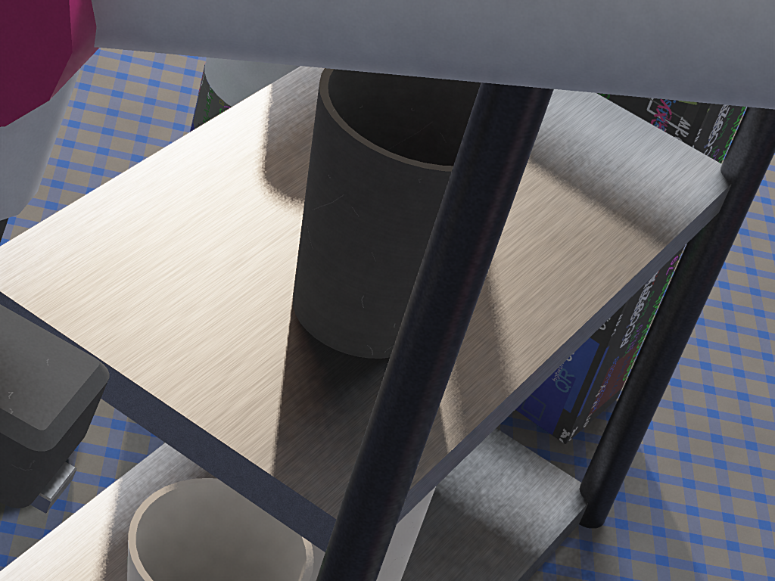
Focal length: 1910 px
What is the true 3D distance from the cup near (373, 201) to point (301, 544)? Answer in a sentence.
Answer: A string stretched from the cup near (373, 201) to point (301, 544) would measure 20.3 cm.
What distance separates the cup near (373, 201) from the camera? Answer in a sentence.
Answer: The distance from the camera to the cup near (373, 201) is 63.5 cm.
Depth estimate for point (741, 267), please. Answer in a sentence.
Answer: The range from the camera to point (741, 267) is 118.1 cm.
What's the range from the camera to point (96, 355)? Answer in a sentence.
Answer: Along the camera's viewing axis, point (96, 355) is 65.4 cm out.
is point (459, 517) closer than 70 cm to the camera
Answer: No.
